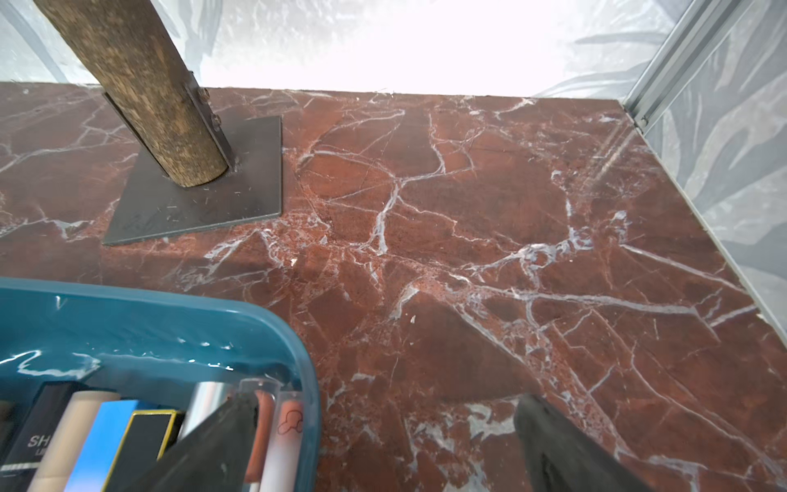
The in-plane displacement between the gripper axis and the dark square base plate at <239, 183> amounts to 5.5 inches left and 0.8 inches up.
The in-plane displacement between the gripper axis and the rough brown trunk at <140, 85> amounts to 6.6 inches left and 3.8 inches up.
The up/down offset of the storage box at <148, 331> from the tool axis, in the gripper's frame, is 1.0 inches down.
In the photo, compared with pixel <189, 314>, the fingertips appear lower.
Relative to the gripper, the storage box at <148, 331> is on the left.
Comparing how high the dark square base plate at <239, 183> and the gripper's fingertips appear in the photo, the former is higher.
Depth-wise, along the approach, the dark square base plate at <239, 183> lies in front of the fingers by 7.7 inches.
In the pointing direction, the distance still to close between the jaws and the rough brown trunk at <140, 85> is 5.9 inches.
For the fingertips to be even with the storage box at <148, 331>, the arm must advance 2.3 inches.
